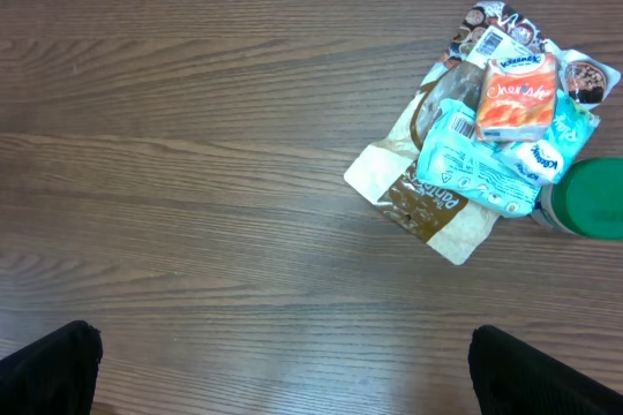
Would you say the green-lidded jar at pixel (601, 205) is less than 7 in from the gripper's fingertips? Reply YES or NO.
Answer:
NO
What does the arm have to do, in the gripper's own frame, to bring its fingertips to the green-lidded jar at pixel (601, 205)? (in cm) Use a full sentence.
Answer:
Measured from the fingertips in the gripper frame, the green-lidded jar at pixel (601, 205) lies 24.1 cm right, 4.9 cm down and 19.4 cm forward.
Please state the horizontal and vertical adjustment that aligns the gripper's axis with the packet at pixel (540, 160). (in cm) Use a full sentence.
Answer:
To center the packet at pixel (540, 160) on the tool axis, the gripper moves 20.6 cm right and 2.3 cm down.
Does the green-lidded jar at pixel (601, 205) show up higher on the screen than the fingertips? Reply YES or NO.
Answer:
YES.
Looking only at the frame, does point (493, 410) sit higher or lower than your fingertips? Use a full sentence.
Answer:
In the frame, point (493, 410) appears lower than the fingertips.
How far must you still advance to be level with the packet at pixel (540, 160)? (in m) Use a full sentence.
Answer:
The forward distance from the fingertips along the tool axis to the packet at pixel (540, 160) is 0.228 m.
